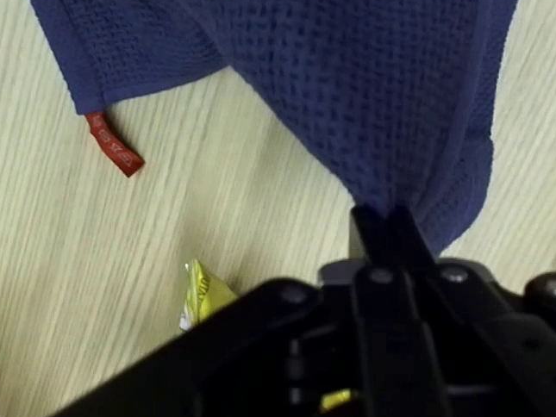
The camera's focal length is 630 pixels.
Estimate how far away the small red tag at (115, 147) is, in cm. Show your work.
Physical size ≈ 4.0 cm
Endpoints: (88, 114), (136, 171)
Size in pixels = √((136 - 88)² + (171 - 114)²) = 75 px
Depth = focal length × physical size / size in pixels = 630 × 4.0 / 75 = 33.6 cm
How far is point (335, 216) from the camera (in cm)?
35.5
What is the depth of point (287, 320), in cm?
11.3
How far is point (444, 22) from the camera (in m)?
0.177
